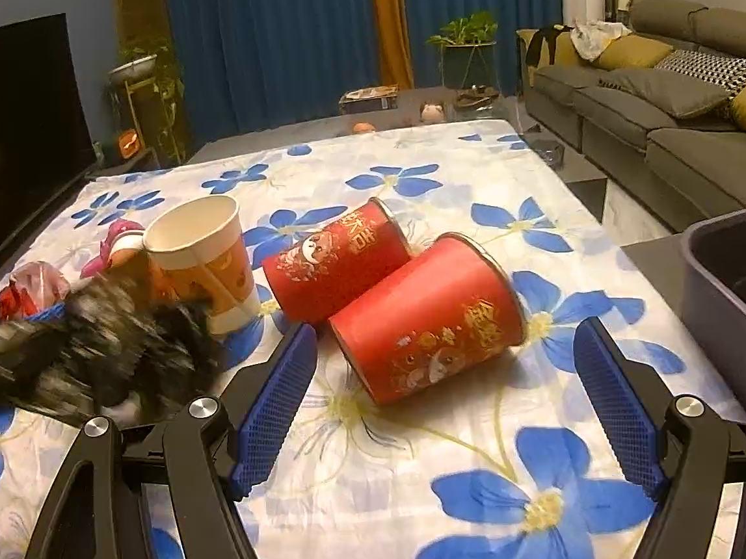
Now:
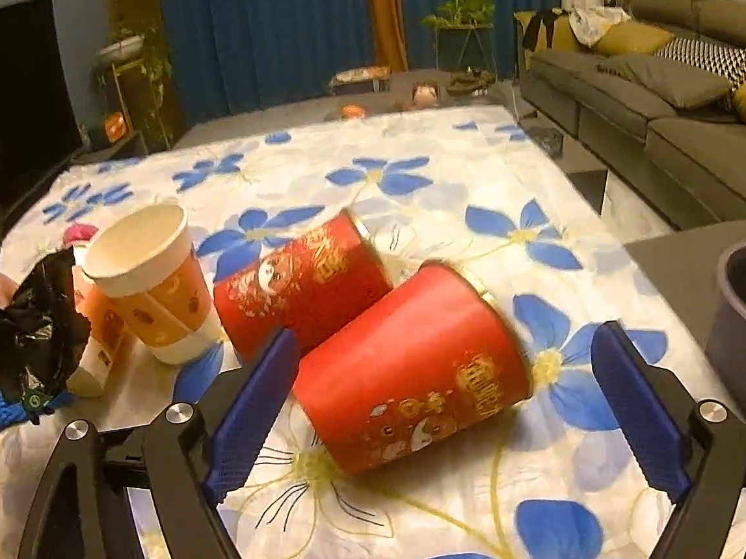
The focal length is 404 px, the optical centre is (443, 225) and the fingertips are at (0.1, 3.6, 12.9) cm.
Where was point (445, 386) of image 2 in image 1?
[456, 323]
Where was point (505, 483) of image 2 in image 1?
[506, 413]
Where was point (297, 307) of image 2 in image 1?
[335, 274]
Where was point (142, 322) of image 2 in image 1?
[195, 293]
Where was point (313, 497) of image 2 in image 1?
[346, 430]
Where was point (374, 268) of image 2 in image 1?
[398, 242]
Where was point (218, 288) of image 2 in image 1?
[267, 262]
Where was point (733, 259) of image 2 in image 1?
[698, 233]
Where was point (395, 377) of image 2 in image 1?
[417, 318]
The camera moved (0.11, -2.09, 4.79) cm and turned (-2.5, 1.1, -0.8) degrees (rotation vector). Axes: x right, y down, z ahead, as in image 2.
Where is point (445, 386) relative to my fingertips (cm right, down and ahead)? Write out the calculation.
In image 1: (456, 323)
Lens distortion: too large to triangulate
Depth by eye ~ 13.9 cm
Right of the camera ~ 0.1 cm
Down from the camera ~ 5.9 cm
Offset = (right, down, depth) - fingertips = (0.1, 5.9, 13.9) - (0.1, 3.6, 12.9) = (0.0, 2.3, 1.0) cm
Between the fingers? no
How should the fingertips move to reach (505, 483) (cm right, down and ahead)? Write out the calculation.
In image 1: (506, 413)
Lens distortion: too large to triangulate
Depth by eye ~ 14.2 cm
Right of the camera ~ 2.6 cm
Down from the camera ~ 10.7 cm
Offset = (right, down, depth) - fingertips = (2.6, 10.7, 14.2) - (0.1, 3.6, 12.9) = (2.5, 7.1, 1.3) cm
Between the fingers? no
